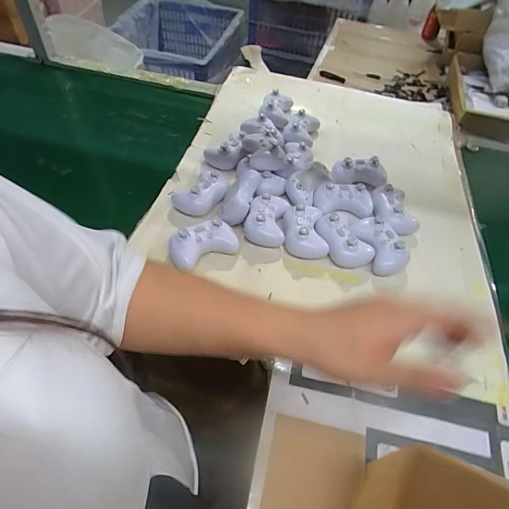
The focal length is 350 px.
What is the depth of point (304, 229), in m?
0.588
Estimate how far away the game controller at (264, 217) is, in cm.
62.2
